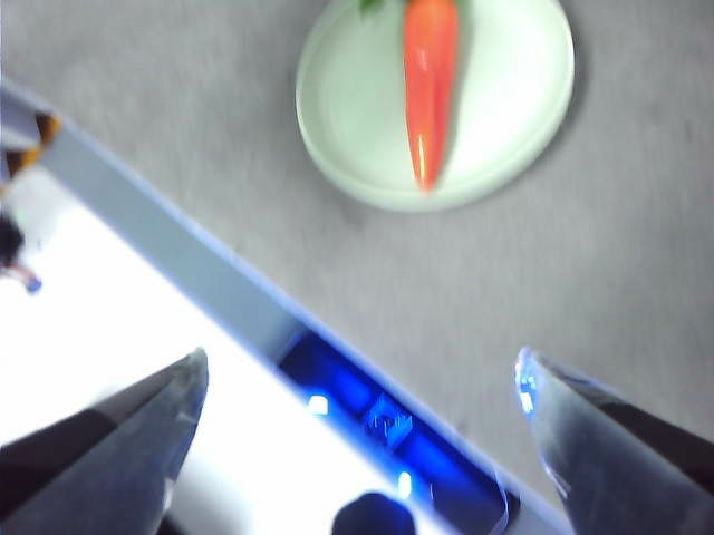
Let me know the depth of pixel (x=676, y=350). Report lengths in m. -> Roughly 0.302 metres from the viewpoint.
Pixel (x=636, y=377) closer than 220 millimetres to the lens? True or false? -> False
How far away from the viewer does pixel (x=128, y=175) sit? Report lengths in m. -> Roughly 0.447 metres from the viewpoint.
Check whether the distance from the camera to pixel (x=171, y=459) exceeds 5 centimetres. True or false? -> True
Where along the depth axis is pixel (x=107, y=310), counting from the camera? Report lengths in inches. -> 17.1 inches, roughly.
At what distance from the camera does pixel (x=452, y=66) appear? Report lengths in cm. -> Looks like 36.3 centimetres.
